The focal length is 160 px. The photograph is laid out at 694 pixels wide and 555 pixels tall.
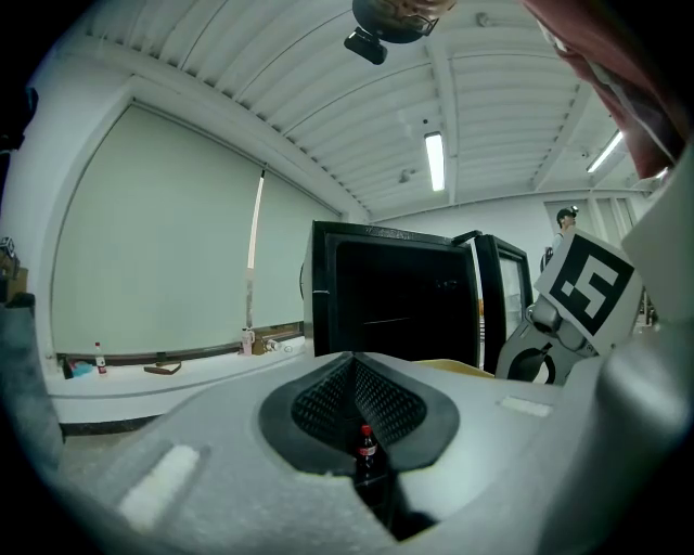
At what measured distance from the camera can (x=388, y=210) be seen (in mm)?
3539

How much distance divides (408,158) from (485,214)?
191.0 centimetres

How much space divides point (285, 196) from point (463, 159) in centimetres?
267.1

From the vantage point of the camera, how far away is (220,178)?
1.255m

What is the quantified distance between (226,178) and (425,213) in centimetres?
350.7

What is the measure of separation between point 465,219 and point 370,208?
2.037 m

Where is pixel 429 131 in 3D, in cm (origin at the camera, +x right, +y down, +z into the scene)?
(101.1, -178.6, 151.4)

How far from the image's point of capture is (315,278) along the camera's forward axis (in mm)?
217

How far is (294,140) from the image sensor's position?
169.4cm

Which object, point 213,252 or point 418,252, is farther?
point 213,252

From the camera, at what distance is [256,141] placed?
1.360 metres

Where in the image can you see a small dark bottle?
[365,448]

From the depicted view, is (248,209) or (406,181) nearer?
(248,209)

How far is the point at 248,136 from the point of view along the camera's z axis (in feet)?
4.156

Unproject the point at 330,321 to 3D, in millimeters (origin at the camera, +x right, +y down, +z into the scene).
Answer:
(-24, 62, 213)

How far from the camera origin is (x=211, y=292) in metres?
1.191

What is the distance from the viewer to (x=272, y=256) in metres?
1.795
